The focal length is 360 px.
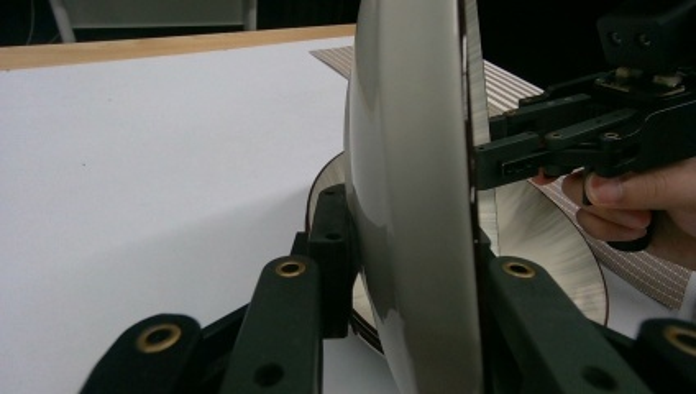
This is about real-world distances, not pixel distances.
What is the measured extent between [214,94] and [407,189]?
0.34m

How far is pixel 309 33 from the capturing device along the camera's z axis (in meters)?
0.57

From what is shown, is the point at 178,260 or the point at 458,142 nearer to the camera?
the point at 458,142

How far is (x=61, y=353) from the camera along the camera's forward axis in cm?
16.0

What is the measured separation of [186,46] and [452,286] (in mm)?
478

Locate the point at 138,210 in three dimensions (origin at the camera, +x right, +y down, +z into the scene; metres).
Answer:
(-0.135, 0.009, 0.228)

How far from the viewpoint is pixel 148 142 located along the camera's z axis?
27.9 cm

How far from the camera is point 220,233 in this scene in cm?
22.7

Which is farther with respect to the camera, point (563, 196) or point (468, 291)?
point (563, 196)

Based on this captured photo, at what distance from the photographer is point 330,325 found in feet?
0.27

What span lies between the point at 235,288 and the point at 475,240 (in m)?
0.17

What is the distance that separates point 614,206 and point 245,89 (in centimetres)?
32.8

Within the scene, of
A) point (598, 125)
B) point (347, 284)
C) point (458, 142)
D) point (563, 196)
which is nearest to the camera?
point (458, 142)

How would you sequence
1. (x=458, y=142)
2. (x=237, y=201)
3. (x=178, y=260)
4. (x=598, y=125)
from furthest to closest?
(x=237, y=201)
(x=178, y=260)
(x=598, y=125)
(x=458, y=142)

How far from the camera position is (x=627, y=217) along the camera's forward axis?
201mm

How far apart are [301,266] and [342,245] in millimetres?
11

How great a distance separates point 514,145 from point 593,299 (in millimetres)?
100

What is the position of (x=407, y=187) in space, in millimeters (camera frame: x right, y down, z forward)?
(10, -2, 61)

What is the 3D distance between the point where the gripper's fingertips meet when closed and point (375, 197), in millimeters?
46

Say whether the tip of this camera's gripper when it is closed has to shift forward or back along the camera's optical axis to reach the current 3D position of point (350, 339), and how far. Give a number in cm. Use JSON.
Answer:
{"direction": "forward", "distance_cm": 8.0}

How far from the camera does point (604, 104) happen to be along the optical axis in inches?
7.56

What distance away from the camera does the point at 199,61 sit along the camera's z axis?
0.40 m

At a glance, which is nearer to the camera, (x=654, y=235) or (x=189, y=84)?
(x=654, y=235)

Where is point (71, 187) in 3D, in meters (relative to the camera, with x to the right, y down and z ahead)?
(-0.180, -0.006, 0.230)

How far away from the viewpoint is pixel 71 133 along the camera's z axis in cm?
26.8

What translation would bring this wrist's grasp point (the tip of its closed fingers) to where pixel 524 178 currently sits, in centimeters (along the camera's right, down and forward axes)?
(8.6, -1.8, 8.0)

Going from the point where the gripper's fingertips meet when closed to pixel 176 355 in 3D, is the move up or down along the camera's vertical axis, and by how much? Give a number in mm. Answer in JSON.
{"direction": "down", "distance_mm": 18}
